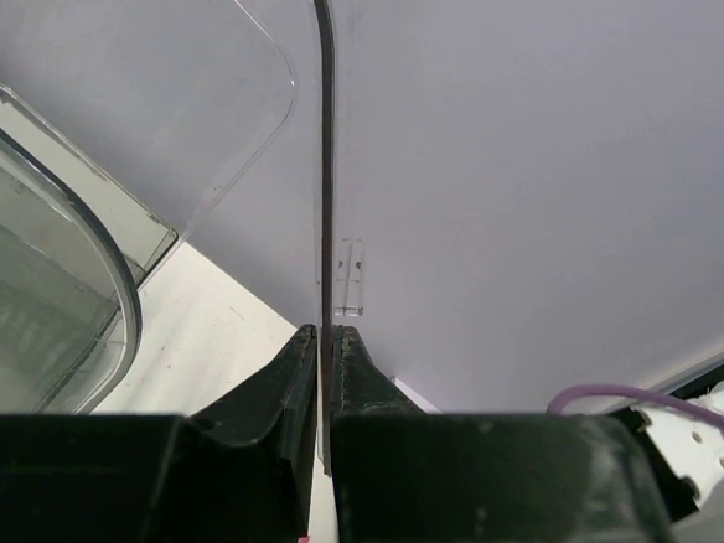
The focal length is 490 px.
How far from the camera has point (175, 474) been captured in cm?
3.3

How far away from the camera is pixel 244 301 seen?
65.2 cm

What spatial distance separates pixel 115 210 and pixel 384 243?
350 mm

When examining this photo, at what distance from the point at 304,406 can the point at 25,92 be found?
70.5cm

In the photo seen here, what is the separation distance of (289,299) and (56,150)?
36.1cm

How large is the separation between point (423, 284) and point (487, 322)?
0.120 metres

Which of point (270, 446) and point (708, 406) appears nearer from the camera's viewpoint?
point (270, 446)

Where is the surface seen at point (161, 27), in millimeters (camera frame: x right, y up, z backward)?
(-232, 283, -558)

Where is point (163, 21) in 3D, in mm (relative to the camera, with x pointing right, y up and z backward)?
(-230, 288, -555)

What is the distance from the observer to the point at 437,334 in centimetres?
76.5

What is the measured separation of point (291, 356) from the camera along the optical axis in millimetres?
110

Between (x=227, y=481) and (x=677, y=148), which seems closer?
(x=227, y=481)

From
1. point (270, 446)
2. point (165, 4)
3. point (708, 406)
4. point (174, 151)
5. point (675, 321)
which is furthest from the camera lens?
point (675, 321)

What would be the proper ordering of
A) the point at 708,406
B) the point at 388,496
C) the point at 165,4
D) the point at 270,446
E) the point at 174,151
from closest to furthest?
the point at 388,496 < the point at 270,446 < the point at 708,406 < the point at 165,4 < the point at 174,151

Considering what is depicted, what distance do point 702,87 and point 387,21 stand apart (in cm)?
35.3

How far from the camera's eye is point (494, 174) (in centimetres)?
62.2

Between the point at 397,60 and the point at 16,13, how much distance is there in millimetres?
448

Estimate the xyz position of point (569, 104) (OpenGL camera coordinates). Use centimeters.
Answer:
(23.9, 19.2, -56.8)

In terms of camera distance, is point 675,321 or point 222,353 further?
point 675,321

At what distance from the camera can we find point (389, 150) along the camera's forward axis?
0.619m

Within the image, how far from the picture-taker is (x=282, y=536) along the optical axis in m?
0.068

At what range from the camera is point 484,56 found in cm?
55.3

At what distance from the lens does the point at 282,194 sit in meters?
0.656
